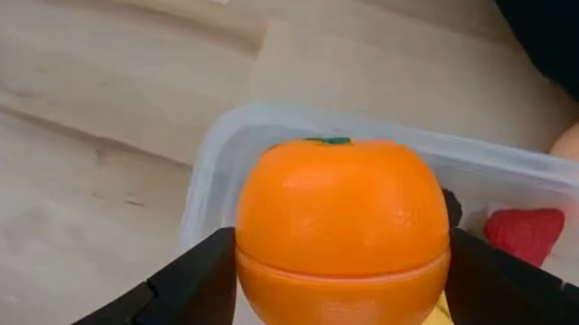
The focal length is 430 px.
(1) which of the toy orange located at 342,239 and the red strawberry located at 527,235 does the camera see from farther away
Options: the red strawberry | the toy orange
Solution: the red strawberry
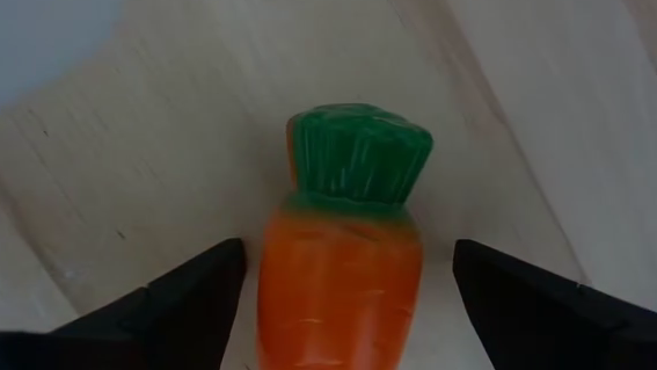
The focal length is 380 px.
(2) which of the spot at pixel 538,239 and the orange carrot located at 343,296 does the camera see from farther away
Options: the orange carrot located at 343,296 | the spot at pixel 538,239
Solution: the spot at pixel 538,239
